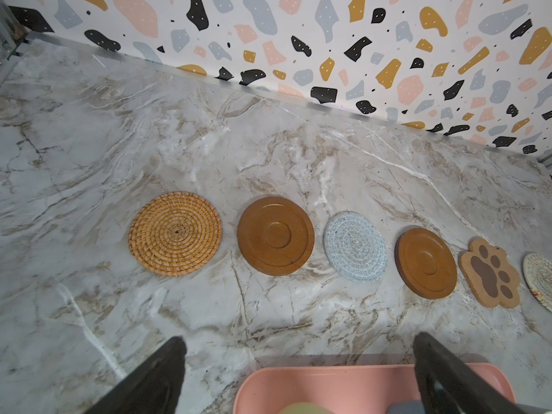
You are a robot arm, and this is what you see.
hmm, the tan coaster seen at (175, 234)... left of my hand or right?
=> The answer is left.
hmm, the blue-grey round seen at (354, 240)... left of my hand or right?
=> The answer is right.
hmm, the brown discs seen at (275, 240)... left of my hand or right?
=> The answer is left.
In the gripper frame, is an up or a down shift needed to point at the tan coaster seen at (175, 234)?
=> In the gripper's frame, pointing straight at the tan coaster seen at (175, 234) requires the gripper to move down.
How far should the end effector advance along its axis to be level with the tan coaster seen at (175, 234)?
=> About 19.7 cm, forward only.
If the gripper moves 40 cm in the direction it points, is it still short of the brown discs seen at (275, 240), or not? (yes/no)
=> No
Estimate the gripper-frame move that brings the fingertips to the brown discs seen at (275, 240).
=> The hand-frame displacement from the fingertips to the brown discs seen at (275, 240) is 2.8 cm to the left, 8.6 cm down and 21.8 cm forward.
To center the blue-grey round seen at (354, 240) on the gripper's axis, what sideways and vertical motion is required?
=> Shift 9.2 cm to the right and 10.4 cm down.
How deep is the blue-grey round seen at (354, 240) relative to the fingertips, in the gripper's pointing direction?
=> Estimated 24.5 cm.
